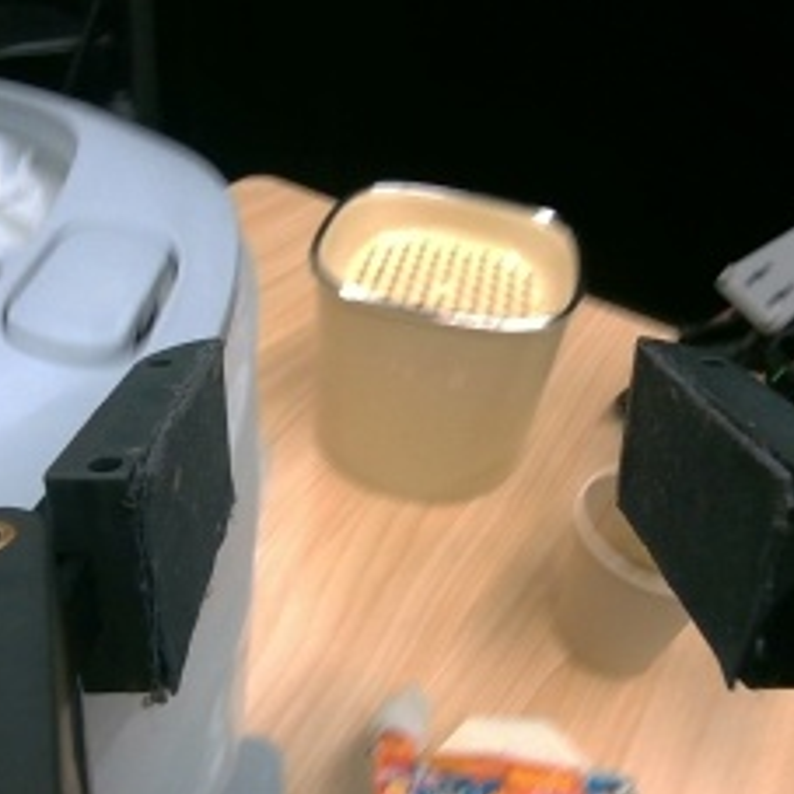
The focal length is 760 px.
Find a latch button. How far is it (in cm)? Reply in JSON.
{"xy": [78, 285], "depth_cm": 12.6}
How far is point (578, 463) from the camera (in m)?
0.490
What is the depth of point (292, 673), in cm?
35.3
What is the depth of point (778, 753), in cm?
34.8
